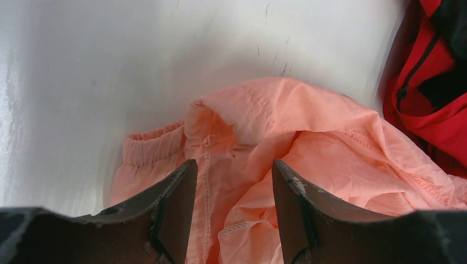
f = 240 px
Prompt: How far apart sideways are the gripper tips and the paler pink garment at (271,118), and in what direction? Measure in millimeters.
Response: Best guess: 21 millimeters right.

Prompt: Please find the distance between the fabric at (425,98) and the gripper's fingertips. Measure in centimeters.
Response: I estimate 31.5 centimeters.

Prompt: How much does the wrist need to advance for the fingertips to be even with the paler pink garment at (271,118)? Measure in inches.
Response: 0.4 inches forward.

